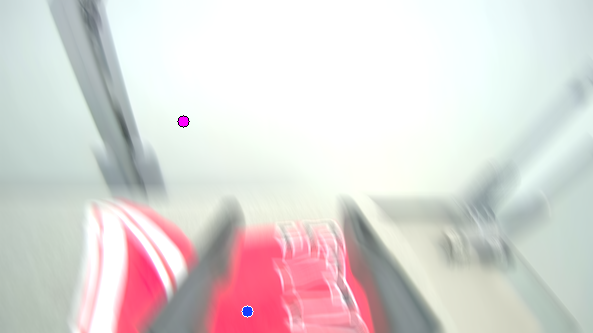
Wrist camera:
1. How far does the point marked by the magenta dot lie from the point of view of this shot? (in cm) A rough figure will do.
That's 52 cm.
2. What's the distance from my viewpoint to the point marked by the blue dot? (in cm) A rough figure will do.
The camera is 18 cm from the point marked by the blue dot.
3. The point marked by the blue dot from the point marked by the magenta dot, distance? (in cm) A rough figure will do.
Estimated: 44 cm.
